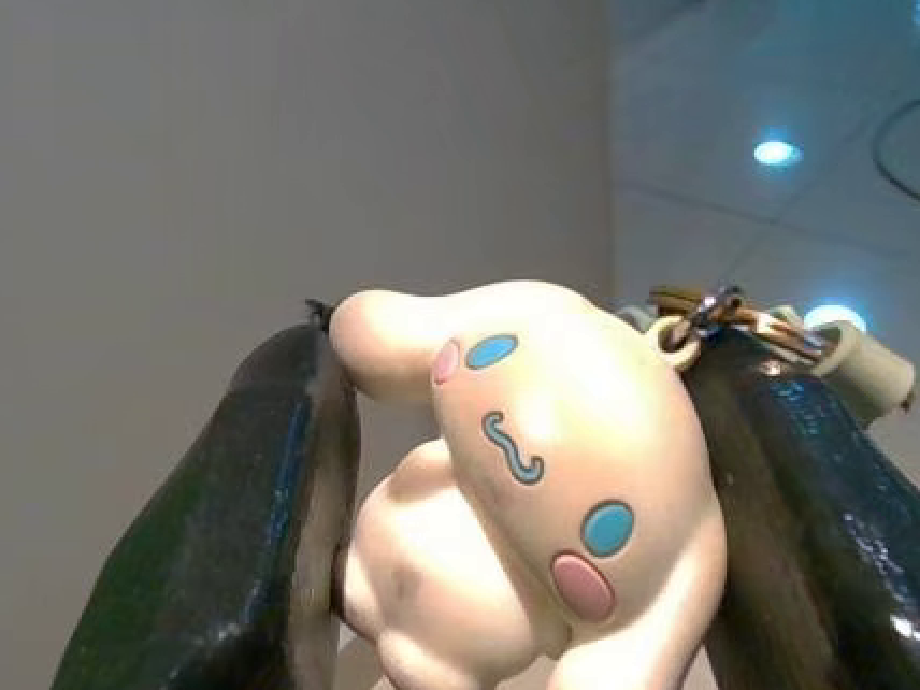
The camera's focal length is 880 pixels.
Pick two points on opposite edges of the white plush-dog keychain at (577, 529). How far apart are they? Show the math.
Physical span ≈ 3.4 cm
Edges: (353, 539), (720, 524)
Span in the image = √((720 - 353)² + (539 - 524)²) = 367 px
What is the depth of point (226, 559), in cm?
6.3
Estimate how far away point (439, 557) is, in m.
0.080
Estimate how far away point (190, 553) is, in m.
0.063
